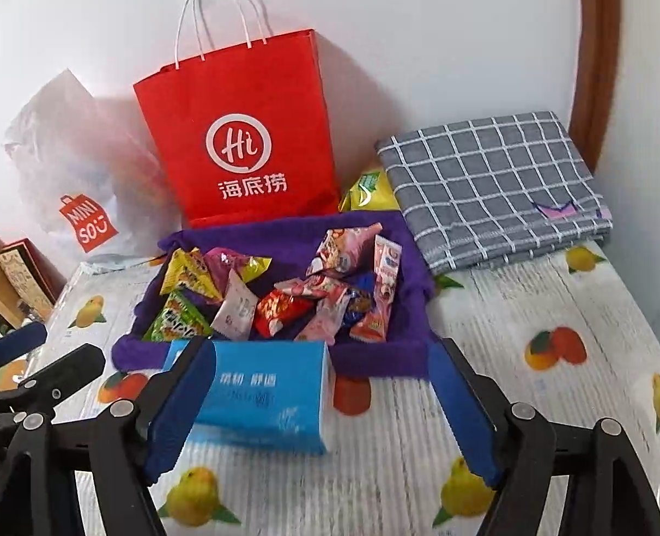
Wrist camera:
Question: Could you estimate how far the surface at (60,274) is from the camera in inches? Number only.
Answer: 27.4

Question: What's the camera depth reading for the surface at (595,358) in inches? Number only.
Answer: 10.7

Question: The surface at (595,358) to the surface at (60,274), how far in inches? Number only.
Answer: 43.6

